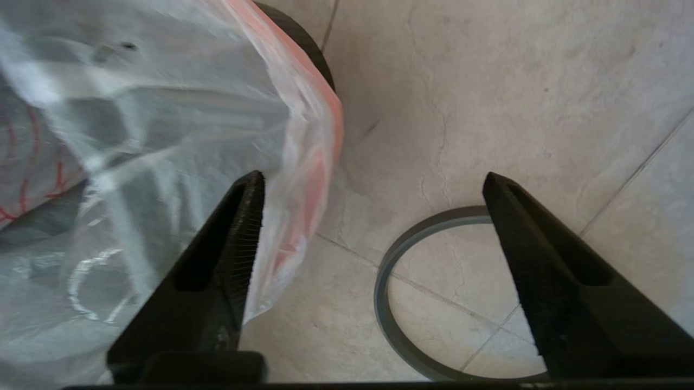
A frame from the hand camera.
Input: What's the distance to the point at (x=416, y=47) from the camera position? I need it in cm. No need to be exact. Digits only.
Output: 31
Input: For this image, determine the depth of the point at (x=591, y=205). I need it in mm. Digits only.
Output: 312
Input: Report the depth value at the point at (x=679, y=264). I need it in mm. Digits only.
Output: 310
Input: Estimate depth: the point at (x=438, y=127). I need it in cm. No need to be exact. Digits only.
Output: 33
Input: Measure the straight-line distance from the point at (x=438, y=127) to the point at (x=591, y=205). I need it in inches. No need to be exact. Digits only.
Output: 6
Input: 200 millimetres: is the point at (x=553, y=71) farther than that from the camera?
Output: yes
